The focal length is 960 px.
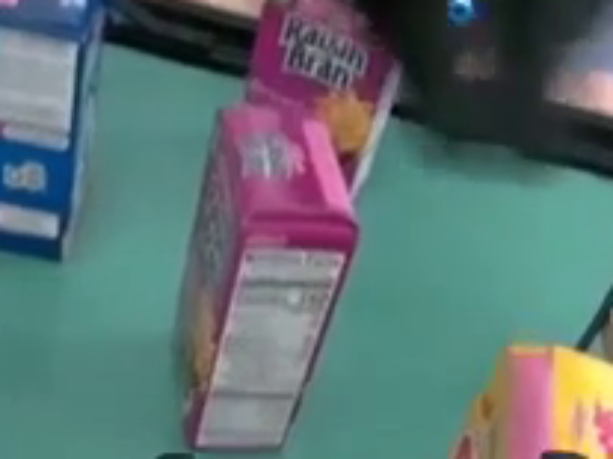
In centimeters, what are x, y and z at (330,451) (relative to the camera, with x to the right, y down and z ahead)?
(1.0, 9.5, 40.5)

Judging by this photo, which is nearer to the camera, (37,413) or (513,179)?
(37,413)

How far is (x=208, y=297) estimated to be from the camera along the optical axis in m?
0.364

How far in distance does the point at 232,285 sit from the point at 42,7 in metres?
0.149

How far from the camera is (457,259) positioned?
1.769ft

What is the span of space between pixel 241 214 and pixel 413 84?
0.425 feet

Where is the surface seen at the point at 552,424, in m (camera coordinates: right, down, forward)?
(0.069, 0.055, 0.268)

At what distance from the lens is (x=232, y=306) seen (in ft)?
1.115

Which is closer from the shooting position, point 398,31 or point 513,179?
point 398,31

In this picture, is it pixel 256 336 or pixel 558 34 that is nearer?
pixel 558 34

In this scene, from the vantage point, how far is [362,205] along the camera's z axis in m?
0.561

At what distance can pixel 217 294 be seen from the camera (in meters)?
0.346

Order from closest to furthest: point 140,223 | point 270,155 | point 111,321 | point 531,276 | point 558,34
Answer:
point 558,34 → point 270,155 → point 111,321 → point 140,223 → point 531,276

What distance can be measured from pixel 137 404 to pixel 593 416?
0.659ft

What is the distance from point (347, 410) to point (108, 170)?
0.650 ft

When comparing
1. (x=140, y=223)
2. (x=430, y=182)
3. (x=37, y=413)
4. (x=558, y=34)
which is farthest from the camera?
(x=430, y=182)

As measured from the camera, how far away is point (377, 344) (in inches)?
18.37

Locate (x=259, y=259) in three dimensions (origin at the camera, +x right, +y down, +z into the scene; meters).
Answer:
(-0.016, 0.011, 0.329)

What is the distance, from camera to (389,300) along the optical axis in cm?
49.7

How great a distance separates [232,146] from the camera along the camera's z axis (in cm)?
35.3

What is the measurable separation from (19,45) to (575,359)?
25.1 cm

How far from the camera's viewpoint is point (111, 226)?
493 millimetres

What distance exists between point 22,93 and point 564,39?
271mm
